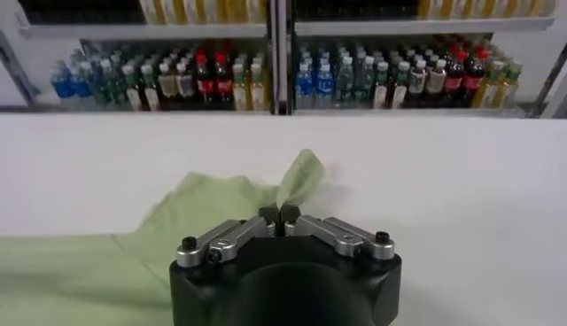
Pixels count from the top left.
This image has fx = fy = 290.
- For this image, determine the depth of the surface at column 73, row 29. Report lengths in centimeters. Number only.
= 102.2
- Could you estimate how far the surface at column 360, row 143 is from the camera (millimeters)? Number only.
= 288
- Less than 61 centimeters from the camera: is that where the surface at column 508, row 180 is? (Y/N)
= Y
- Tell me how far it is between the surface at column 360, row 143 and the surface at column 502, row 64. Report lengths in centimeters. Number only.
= 113.5
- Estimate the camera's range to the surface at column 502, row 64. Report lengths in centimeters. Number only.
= 108.0
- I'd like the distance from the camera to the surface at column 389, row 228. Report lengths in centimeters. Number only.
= 20.7
